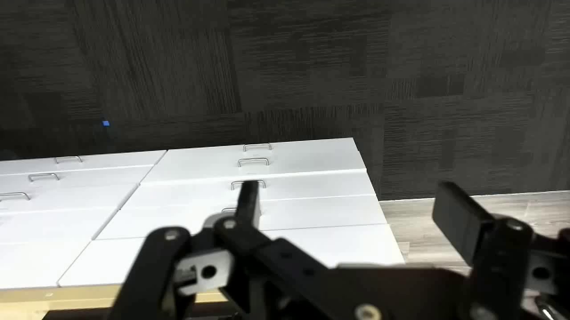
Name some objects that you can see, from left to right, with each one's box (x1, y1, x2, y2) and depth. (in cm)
- white drawer cabinet: [0, 150, 165, 175]; 135.7 cm
- white drawer cabinet: [0, 166, 151, 192]; 125.6 cm
- white drawer cabinet: [0, 240, 88, 289]; 80.1 cm
- white drawer cabinet: [0, 184, 137, 215]; 111.6 cm
- white drawer cabinet: [0, 208, 116, 244]; 93.8 cm
- white drawer cabinet: [58, 238, 145, 287]; 78.8 cm
- white drawer cabinet: [124, 172, 375, 208]; 102.6 cm
- white drawer cabinet: [142, 138, 366, 184]; 122.4 cm
- white drawer cabinet: [258, 195, 386, 230]; 88.9 cm
- white drawer cabinet: [263, 224, 404, 268]; 76.1 cm

